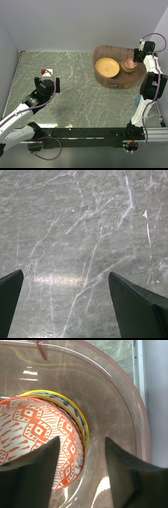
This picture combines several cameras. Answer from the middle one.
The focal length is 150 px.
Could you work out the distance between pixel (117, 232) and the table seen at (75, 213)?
Approx. 113 mm
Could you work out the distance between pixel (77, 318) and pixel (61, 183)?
Approx. 350 mm
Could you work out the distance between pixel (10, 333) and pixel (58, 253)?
Approx. 201 mm
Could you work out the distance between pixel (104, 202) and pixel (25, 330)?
Approx. 352 mm
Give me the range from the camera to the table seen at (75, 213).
Approx. 383 mm
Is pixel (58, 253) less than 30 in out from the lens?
Yes
